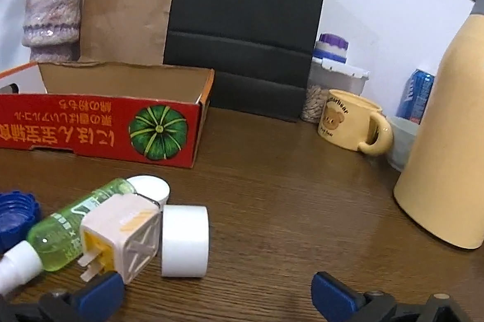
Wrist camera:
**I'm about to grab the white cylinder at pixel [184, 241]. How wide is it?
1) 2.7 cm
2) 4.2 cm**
1)

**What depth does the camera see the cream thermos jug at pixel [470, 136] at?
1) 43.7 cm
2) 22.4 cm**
2)

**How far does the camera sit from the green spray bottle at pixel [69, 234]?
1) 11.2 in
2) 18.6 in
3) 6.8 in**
3)

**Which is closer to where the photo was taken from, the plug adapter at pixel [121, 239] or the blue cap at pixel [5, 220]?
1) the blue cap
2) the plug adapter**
2)

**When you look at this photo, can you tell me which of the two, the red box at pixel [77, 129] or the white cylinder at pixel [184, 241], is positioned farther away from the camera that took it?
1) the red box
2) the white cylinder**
1)

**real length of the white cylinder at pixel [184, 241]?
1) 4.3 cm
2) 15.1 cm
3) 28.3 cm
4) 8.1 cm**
1)

